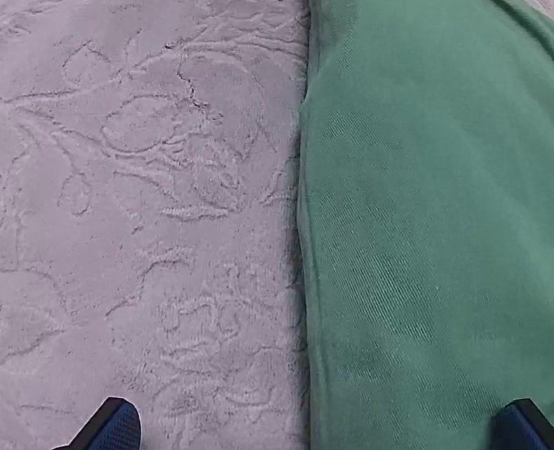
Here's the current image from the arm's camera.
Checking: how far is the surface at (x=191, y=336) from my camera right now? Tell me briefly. Depth: 0.169 m.
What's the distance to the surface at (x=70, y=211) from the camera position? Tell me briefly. Depth: 0.173 m.
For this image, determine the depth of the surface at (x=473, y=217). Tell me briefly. Close to 0.146 m.
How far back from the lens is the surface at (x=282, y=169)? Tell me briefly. Roughly 0.199 m from the viewpoint.
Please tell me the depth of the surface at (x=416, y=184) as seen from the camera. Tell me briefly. Looks like 0.148 m.
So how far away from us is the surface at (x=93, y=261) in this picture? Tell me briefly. Roughly 0.169 m from the viewpoint.
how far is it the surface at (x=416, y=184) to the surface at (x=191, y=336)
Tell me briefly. It's about 0.105 m.
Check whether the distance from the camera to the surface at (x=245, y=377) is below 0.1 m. No.
